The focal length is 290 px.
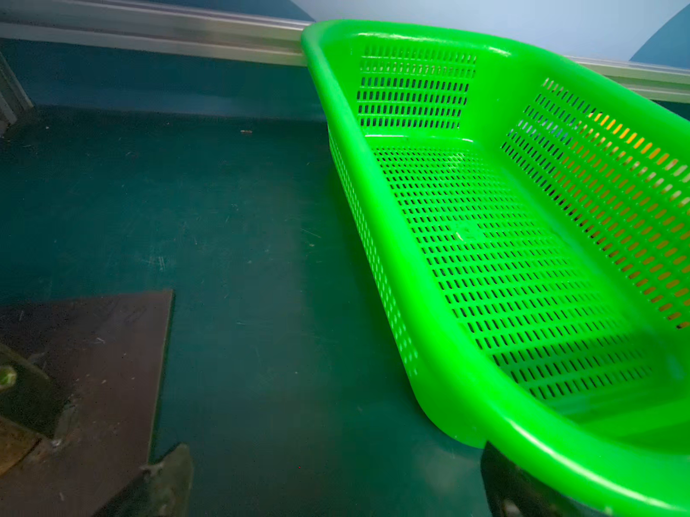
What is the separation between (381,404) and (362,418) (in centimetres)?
1.3

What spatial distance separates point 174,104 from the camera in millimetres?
342

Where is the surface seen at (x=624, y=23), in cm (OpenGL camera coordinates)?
(36.0, 28.4, -39.9)

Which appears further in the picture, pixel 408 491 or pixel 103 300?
pixel 103 300

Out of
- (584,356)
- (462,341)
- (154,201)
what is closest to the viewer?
(462,341)

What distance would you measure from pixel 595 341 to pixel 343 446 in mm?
205

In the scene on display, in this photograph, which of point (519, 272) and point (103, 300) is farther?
point (519, 272)

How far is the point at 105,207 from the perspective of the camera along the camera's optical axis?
227 mm

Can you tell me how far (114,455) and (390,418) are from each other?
0.444ft

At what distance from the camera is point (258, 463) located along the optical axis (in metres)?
0.136

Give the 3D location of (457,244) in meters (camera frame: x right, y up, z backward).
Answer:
(0.100, 0.011, -0.261)

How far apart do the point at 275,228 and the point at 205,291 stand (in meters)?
0.076

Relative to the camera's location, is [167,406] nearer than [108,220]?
Yes

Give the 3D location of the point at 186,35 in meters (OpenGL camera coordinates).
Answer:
(-0.154, 0.202, -0.286)

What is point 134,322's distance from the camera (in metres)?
0.170

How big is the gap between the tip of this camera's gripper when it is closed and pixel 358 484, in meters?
0.065

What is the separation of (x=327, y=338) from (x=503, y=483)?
12.1 centimetres

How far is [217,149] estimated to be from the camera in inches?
11.69

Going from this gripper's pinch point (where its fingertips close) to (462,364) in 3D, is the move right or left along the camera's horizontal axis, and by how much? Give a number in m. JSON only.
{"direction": "right", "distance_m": 0.038}

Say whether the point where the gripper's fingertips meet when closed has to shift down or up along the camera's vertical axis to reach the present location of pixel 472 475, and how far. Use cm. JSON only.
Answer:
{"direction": "down", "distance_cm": 4.9}

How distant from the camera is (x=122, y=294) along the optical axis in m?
0.181

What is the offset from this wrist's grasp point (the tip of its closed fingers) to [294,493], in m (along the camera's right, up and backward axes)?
(-0.021, -0.048, -0.037)

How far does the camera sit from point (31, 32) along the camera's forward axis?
260mm

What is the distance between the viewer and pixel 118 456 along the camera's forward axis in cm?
12.6

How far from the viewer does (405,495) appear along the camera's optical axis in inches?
5.32

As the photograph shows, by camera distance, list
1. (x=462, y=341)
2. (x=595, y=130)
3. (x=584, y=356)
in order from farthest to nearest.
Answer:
1. (x=595, y=130)
2. (x=584, y=356)
3. (x=462, y=341)

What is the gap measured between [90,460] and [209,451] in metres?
0.051
